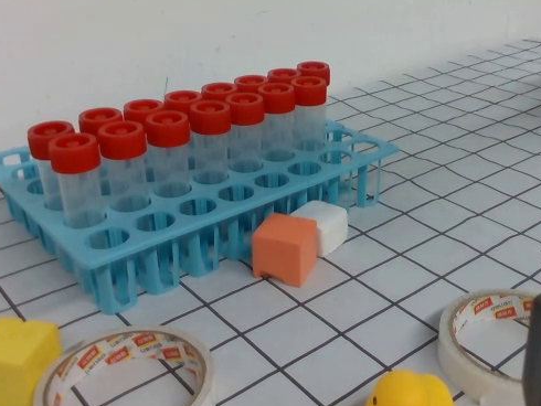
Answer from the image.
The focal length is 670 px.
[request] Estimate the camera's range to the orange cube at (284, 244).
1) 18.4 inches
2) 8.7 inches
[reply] 1
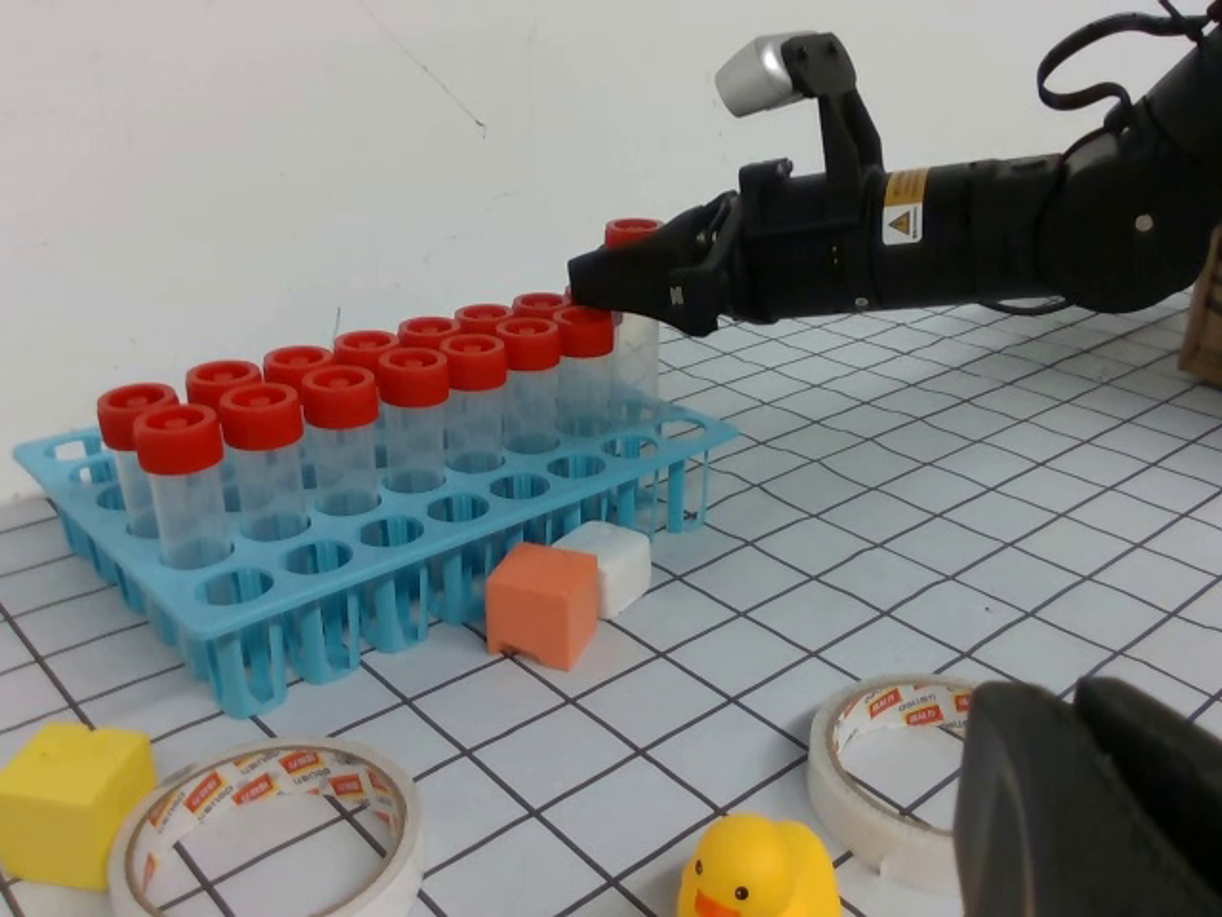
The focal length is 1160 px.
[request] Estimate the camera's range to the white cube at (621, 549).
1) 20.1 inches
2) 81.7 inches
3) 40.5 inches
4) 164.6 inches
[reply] 1
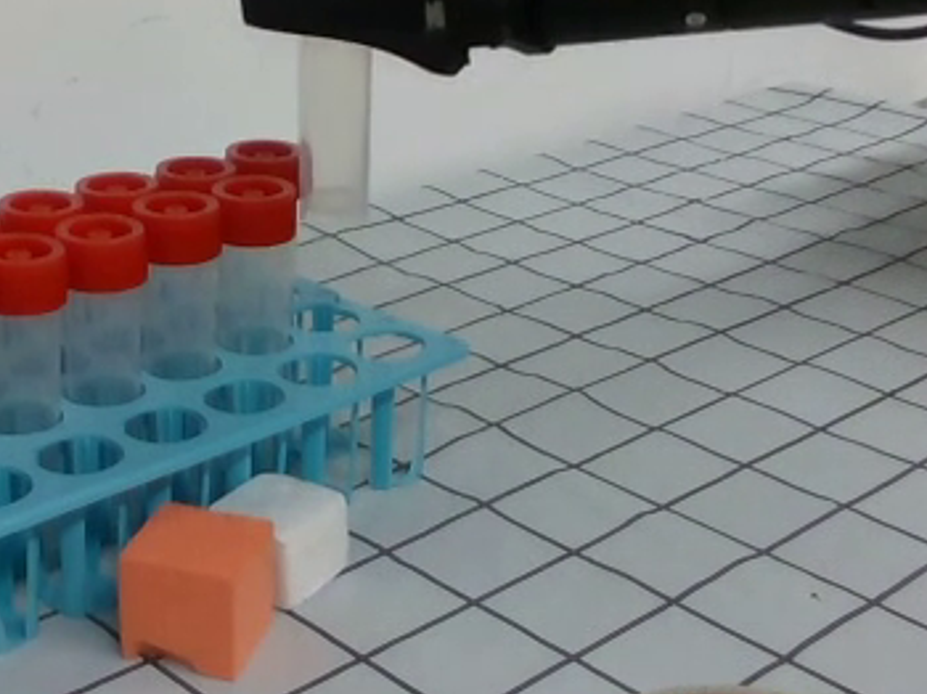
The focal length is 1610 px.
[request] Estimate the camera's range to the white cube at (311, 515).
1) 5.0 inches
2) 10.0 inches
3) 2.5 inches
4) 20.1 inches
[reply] 4
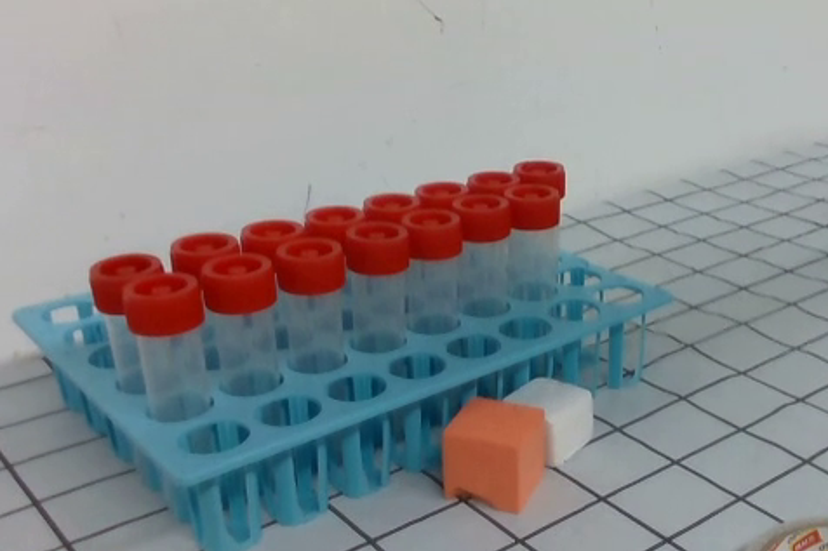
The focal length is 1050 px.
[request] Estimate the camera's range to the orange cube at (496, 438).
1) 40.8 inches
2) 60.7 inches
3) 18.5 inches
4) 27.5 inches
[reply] 3
